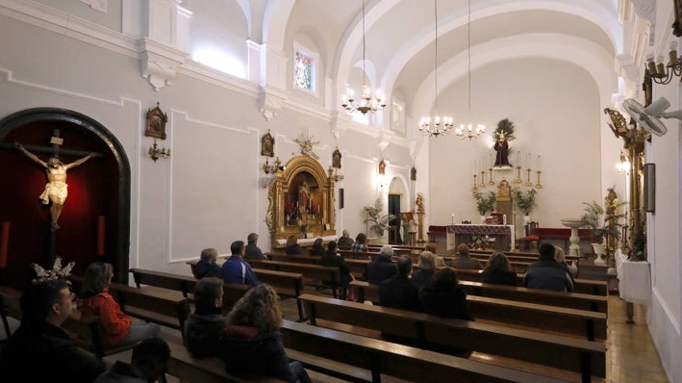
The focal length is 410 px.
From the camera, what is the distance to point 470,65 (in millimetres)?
14987

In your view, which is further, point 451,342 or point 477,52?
point 477,52

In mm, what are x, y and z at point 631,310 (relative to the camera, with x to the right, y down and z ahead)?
(3975, 1627, 5571)

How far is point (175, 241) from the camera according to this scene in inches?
291

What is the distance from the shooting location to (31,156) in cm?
557

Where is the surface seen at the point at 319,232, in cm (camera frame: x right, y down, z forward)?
(-58, 111, 1096)

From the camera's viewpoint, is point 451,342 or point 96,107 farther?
point 96,107

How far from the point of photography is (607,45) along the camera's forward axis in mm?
12443

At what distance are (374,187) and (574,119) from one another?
721cm

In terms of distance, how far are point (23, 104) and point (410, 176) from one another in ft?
40.6

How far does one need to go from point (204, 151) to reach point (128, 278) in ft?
8.99

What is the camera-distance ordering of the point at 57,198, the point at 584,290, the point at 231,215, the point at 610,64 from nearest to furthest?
1. the point at 584,290
2. the point at 57,198
3. the point at 231,215
4. the point at 610,64

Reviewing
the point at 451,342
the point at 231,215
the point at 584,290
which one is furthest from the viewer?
the point at 231,215

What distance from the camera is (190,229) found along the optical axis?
770 centimetres

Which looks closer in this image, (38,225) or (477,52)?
(38,225)

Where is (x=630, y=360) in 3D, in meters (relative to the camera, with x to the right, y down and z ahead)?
(2.98, 1.74, 4.18)

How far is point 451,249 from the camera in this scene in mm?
12898

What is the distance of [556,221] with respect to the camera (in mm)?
13930

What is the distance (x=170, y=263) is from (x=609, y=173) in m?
12.6

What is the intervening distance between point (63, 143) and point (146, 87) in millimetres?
1629

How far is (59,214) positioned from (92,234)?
2.64ft

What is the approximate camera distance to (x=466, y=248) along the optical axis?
19.1ft

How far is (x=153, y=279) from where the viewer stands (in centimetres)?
539
